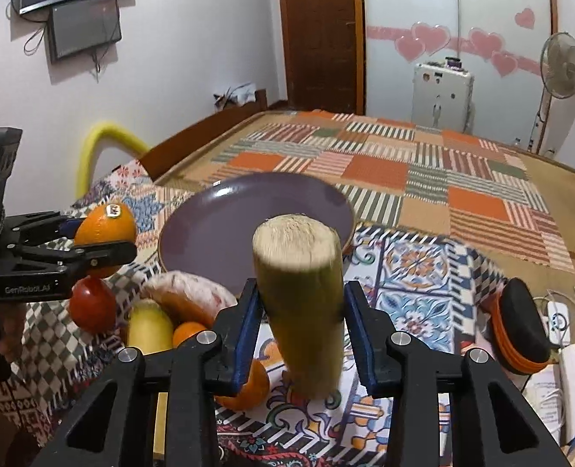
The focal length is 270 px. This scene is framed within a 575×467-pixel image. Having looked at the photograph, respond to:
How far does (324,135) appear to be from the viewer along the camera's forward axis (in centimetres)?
99.0

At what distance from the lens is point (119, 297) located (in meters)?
0.223

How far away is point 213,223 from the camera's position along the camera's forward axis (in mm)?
292

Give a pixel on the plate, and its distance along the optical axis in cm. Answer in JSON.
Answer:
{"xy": [222, 231], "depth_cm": 28.1}

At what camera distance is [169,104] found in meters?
1.452

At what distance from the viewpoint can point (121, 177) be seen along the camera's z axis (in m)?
0.686

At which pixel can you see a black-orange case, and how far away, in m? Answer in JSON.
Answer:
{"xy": [519, 325], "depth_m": 0.227}

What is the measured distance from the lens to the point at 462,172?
2.328 feet

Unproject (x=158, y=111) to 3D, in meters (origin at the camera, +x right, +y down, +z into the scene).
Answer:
(-0.807, -0.744, 1.389)

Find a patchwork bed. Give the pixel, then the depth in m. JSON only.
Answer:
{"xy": [394, 165], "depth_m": 0.764}

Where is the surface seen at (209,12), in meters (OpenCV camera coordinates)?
(-0.611, -1.634, 1.413)

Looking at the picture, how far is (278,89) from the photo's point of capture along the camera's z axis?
266.1 centimetres

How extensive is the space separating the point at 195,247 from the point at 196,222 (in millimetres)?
42

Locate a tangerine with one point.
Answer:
(247,389)

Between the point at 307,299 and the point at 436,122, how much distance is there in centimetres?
173.1

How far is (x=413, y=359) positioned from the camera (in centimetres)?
6.5

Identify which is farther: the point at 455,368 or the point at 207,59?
the point at 207,59

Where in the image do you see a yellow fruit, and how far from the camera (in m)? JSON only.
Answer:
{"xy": [149, 327], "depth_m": 0.157}

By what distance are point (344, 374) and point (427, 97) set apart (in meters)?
1.698

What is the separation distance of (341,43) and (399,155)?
199.9 cm

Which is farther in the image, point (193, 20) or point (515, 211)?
point (193, 20)

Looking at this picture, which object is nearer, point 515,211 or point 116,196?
point 116,196
